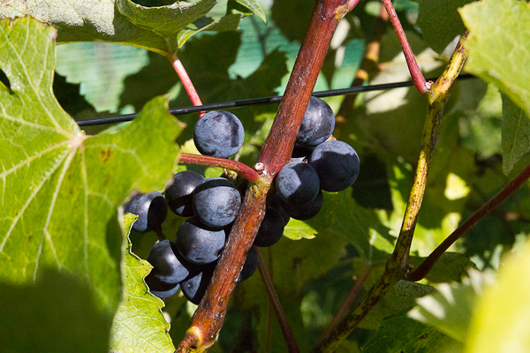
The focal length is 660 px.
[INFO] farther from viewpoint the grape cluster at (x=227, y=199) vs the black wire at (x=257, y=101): The black wire.
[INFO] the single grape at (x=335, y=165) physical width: 16 millimetres.
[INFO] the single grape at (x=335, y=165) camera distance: 213 millimetres.
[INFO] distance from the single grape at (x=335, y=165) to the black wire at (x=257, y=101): 53 millimetres.
